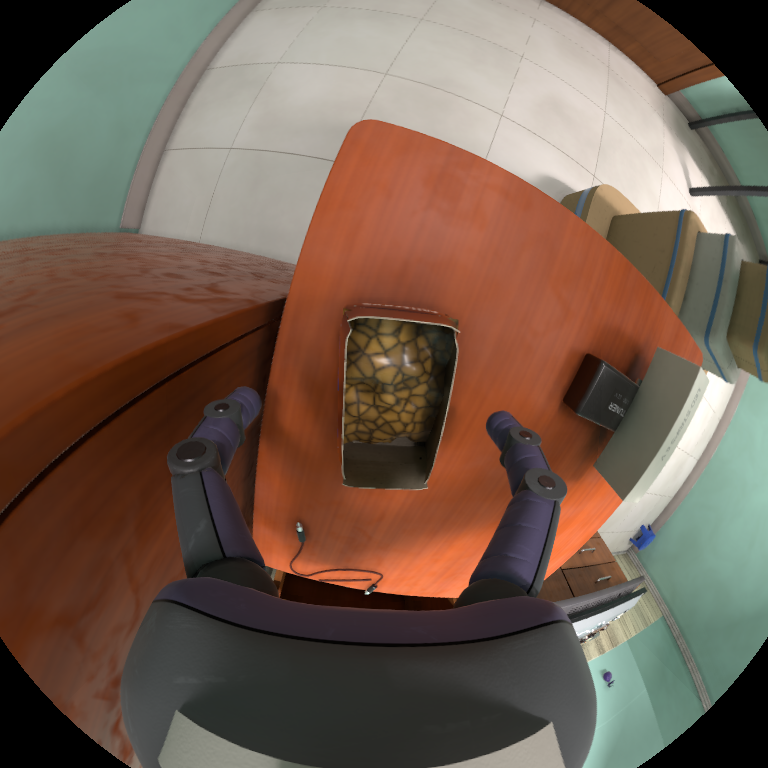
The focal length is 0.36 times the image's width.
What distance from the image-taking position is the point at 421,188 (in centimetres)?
14.9

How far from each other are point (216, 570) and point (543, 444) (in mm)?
262

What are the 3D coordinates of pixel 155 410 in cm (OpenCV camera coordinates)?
(-9.3, 1.1, 8.5)

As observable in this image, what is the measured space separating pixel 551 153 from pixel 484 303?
95.6 centimetres

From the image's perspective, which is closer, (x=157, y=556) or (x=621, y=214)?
(x=157, y=556)

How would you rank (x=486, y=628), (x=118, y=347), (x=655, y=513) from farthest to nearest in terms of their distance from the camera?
1. (x=655, y=513)
2. (x=118, y=347)
3. (x=486, y=628)

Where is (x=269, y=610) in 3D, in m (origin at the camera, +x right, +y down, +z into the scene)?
(-0.019, 0.037, 0.032)

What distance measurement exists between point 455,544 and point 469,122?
1055 millimetres

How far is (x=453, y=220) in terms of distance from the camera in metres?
0.157

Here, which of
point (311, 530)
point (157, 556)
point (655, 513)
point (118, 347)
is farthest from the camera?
point (655, 513)

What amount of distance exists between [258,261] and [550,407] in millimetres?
547

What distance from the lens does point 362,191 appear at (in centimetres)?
15.0

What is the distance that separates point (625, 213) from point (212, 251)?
1.086 metres

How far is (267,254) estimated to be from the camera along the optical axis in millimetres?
729

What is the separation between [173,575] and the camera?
10.7cm

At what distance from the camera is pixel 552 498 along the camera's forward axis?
0.074 metres

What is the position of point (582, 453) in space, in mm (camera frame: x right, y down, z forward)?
(209, 73, 233)

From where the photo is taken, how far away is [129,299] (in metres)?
0.101

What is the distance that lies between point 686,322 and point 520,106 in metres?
0.851

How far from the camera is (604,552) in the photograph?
2.830ft

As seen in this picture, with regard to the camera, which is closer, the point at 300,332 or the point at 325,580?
the point at 300,332

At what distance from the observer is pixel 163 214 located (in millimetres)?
637

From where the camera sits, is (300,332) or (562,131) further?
(562,131)
